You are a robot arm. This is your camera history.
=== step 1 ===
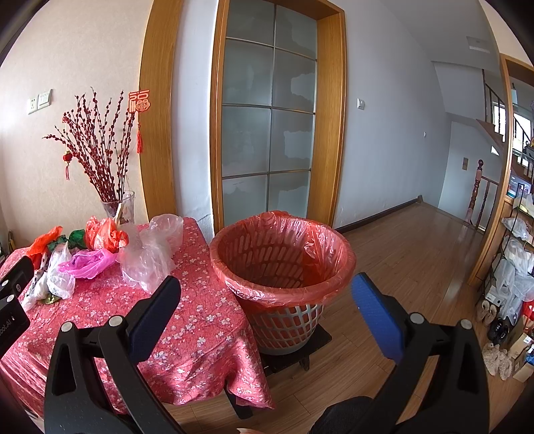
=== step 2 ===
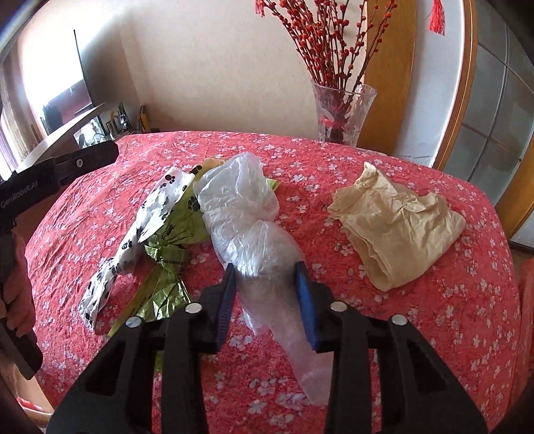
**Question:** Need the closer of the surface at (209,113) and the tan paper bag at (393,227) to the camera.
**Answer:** The tan paper bag at (393,227)

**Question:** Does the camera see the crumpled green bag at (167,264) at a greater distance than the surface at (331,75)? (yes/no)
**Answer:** No

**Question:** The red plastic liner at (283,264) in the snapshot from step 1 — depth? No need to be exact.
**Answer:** Approximately 22 inches

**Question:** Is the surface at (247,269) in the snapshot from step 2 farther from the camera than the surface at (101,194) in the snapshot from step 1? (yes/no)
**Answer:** No

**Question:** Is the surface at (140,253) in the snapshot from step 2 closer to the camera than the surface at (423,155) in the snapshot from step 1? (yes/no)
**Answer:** Yes

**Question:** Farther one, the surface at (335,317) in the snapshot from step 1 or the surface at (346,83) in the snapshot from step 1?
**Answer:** The surface at (346,83) in the snapshot from step 1

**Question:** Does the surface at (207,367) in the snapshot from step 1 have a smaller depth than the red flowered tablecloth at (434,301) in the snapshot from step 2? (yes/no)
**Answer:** No

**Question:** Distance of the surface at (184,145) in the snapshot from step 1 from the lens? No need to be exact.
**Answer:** Approximately 36 inches

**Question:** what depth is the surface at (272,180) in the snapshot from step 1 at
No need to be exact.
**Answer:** Approximately 65 inches

